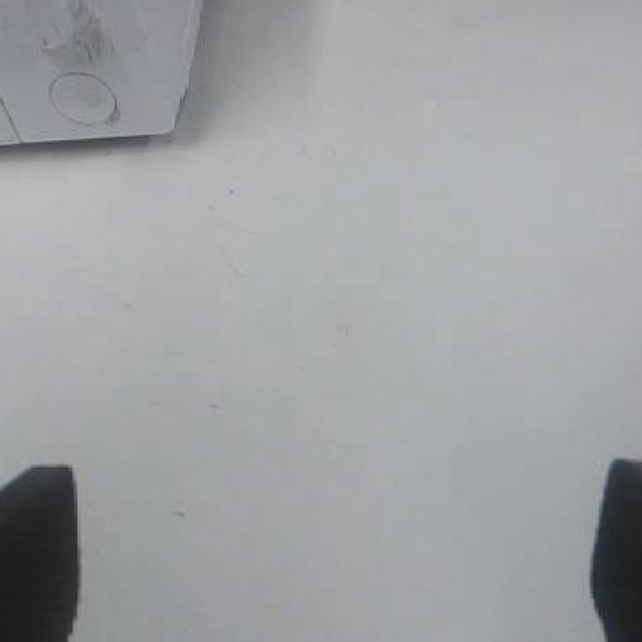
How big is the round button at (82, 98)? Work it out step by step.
Real size ≈ 3.6 cm
Endpoints: (51, 98), (115, 98)
Size in pixels = 115 - 51 = 64 px
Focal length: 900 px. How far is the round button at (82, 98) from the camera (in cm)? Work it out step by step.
Depth = focal length · real size / size in pixels = 900 · 3.6 / 64 = 50.6 cm
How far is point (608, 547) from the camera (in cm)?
11.7
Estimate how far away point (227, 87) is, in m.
0.576
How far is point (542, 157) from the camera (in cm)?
51.1
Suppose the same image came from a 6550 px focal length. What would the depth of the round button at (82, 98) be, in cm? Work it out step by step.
Depth = focal length · real size / size in pixels = 6550 · 3.6 / 64 = 368.4 cm
